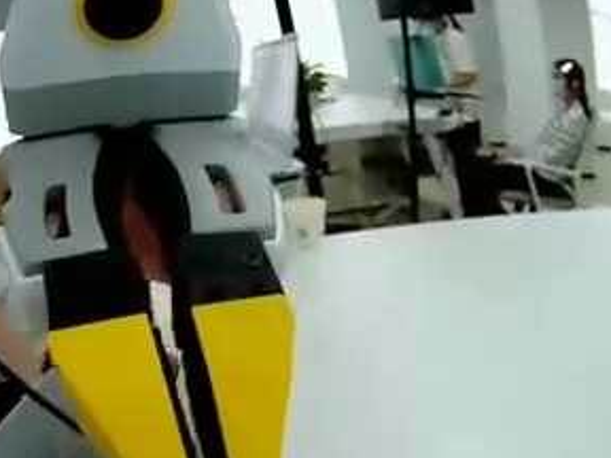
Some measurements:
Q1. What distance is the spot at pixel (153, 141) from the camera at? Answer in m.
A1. 0.13

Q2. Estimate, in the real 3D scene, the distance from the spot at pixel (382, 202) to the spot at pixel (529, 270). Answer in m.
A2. 2.10

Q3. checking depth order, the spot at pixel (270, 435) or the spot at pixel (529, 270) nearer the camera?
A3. spot at pixel (270, 435)

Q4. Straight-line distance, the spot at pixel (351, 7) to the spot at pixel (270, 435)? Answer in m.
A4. 4.75

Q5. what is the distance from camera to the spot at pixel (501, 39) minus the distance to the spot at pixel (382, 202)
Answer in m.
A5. 1.16

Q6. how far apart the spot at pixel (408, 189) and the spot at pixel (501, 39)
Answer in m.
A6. 2.58

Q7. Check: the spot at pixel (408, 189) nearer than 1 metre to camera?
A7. no

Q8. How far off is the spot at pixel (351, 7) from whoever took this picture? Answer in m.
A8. 4.18

